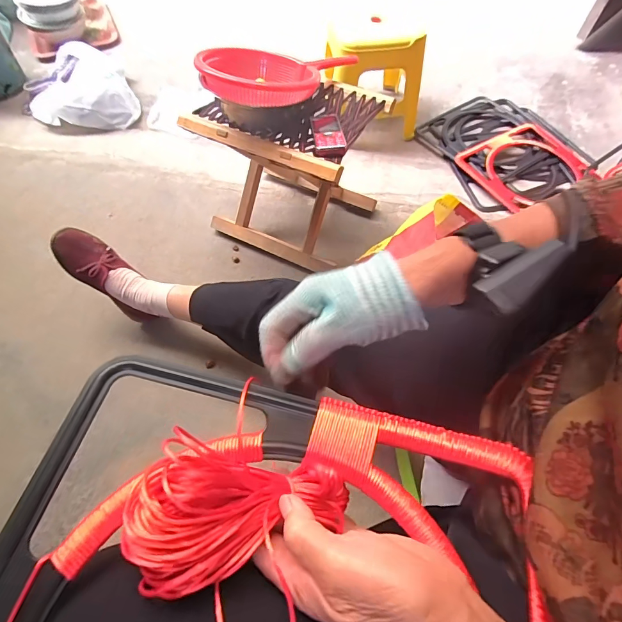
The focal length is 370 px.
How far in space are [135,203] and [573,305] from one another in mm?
1041

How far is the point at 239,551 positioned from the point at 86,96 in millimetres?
1356

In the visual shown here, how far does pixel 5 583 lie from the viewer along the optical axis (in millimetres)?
205

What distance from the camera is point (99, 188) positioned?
41.41 inches

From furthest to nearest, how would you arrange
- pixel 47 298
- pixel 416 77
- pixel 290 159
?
pixel 416 77
pixel 47 298
pixel 290 159

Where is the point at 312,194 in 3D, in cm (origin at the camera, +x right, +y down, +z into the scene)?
(0.5, -33.0, 104.7)

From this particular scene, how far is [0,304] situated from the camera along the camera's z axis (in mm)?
842

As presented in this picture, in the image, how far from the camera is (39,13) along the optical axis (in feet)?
4.385

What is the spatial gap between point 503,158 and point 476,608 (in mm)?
1246

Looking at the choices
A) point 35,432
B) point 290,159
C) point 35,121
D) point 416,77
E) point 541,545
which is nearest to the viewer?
point 541,545

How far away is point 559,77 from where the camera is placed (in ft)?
4.271

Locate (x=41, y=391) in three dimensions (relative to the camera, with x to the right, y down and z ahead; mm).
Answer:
(-553, 166, 763)

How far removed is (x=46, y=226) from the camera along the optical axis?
97.2 centimetres

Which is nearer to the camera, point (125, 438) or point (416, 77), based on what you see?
point (125, 438)

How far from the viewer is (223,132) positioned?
0.688m

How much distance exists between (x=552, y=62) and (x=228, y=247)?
1.332m

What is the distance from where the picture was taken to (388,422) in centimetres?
27.2

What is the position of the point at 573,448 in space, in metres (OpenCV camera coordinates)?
(0.162, 0.085, 0.229)

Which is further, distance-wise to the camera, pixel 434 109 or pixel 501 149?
pixel 434 109

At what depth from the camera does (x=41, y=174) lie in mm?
1066

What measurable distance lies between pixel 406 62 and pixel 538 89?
0.627 m

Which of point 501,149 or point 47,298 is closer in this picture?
point 47,298

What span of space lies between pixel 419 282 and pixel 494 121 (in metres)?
1.223
